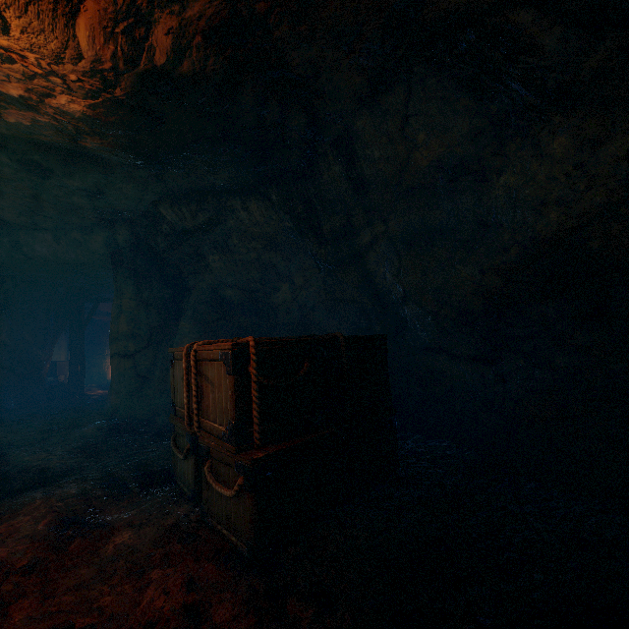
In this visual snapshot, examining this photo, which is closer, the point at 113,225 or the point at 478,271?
the point at 478,271

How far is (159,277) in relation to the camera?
29.1 ft

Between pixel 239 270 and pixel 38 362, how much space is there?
9.82 meters

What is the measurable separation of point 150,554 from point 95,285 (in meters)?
12.6

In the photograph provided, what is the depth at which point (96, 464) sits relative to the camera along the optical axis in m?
4.90

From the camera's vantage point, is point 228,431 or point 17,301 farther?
point 17,301

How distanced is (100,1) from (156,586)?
4.80 m

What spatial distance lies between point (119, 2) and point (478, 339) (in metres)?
5.62

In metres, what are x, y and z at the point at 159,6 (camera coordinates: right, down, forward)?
(-1.48, -2.94, 3.00)

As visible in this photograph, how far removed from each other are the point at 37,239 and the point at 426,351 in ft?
34.6

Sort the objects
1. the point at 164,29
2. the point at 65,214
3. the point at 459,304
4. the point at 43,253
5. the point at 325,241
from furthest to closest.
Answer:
the point at 43,253 > the point at 65,214 > the point at 325,241 > the point at 459,304 > the point at 164,29

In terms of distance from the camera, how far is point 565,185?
331 cm

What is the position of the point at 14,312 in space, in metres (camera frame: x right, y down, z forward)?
(-10.69, -0.09, 11.20)

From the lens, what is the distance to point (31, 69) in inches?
121

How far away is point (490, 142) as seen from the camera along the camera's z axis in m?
4.02

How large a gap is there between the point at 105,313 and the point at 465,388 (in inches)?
734

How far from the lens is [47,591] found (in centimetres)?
227

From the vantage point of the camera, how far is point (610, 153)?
2947 millimetres

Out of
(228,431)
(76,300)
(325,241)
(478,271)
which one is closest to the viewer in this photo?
(228,431)

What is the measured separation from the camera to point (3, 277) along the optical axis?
33.7ft

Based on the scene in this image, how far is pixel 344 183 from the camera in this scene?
5949 millimetres

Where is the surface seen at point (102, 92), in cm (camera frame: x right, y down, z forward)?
(-225, -235, 334)

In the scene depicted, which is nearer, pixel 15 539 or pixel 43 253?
pixel 15 539
